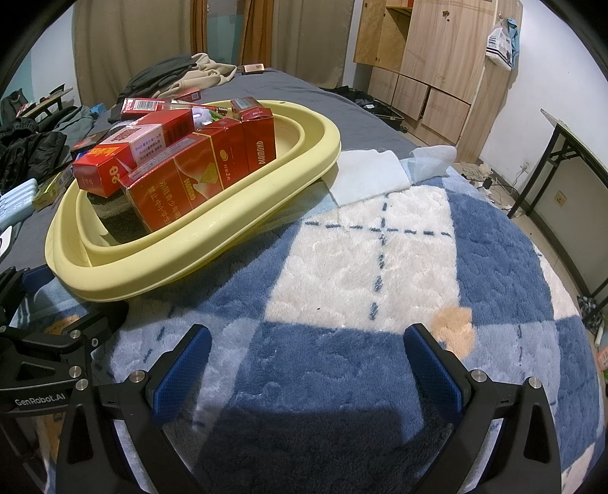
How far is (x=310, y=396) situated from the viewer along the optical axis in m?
0.082

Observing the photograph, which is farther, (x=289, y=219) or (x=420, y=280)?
(x=289, y=219)

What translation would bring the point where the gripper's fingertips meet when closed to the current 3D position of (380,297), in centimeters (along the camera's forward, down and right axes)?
(-1.7, -1.8, 3.6)

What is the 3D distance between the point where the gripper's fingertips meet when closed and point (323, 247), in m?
0.044

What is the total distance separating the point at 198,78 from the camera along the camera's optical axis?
33.6 centimetres

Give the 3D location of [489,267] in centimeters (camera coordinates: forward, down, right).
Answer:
(12.0, 0.5, 12.2)

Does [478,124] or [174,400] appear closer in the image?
[174,400]

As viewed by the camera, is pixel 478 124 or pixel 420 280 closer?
pixel 420 280

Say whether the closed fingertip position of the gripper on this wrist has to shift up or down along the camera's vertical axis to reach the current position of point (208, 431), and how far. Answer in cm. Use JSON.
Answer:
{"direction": "down", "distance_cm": 3.4}

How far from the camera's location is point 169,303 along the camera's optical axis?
4.27 inches

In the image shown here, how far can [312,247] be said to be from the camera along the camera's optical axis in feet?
0.426

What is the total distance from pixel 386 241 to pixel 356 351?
0.068 m

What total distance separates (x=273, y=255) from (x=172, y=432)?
10.4 cm

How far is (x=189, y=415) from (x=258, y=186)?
4.72 inches

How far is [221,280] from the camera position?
0.385ft

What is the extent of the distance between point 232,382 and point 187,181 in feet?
0.405

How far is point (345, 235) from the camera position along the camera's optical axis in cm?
13.6

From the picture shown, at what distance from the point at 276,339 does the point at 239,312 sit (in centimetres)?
2.2

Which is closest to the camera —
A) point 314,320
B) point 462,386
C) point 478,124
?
point 462,386

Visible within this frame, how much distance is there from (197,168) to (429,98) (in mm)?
1710

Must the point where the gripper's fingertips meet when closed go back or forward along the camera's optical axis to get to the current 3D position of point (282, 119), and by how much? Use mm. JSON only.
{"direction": "forward", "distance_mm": 81}

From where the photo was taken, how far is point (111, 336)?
92 millimetres

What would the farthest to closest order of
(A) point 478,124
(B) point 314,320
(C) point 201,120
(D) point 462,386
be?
(A) point 478,124, (C) point 201,120, (B) point 314,320, (D) point 462,386

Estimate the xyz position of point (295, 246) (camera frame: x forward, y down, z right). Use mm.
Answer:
(130, -8, -5)

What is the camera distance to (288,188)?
0.131 meters

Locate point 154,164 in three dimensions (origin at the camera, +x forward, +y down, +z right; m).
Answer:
(0.113, -0.059, -0.092)

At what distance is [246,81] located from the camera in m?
0.401
